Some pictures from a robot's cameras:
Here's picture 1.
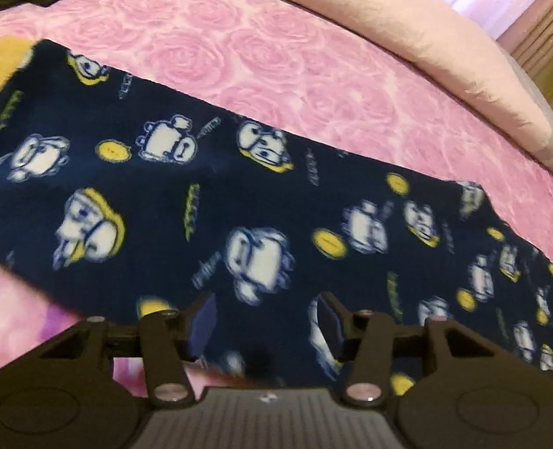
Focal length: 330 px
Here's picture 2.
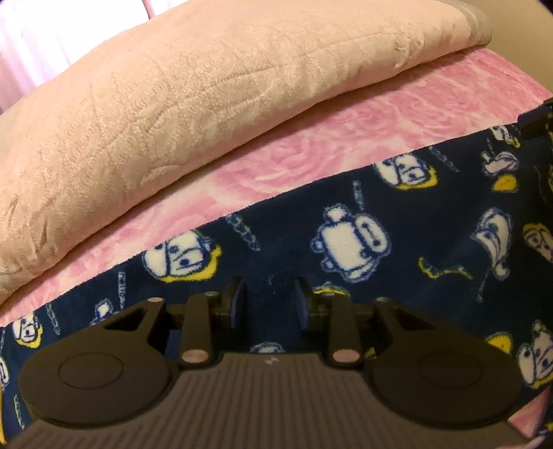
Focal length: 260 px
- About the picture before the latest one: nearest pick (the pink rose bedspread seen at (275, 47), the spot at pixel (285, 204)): The spot at pixel (285, 204)
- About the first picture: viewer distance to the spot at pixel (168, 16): 0.422 m
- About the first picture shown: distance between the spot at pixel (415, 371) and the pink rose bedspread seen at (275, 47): 0.501 m
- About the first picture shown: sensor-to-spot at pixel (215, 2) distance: 0.496 m
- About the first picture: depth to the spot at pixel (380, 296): 0.287 m
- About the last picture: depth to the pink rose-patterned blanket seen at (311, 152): 0.243 m
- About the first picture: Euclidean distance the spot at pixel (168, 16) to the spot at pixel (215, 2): 0.125 m
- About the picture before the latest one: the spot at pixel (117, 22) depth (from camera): 0.372 m
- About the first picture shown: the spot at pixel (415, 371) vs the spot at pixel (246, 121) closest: The spot at pixel (415, 371)
